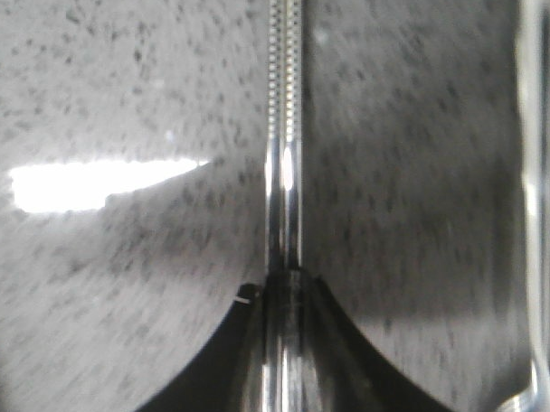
Tell me how far into the scene point (535, 36) sits, measured from the camera. [centimetres]
11.0 cm
Tell me how far into the scene point (134, 25) sits, measured from the camera. [centimetres]
10.8 cm
Tell me how far into the scene point (148, 208) sits, measured from the camera. [centimetres]
12.3 cm
Tell me how far into the scene point (82, 145) sits, measured from the camera. [centimetres]
11.7 cm
Tell me how far into the scene point (289, 258) sits, measured from the camera. [centimetres]
12.8 cm
Tell me how far into the scene point (271, 390) sits, measured from the camera. [centimetres]
13.4 cm
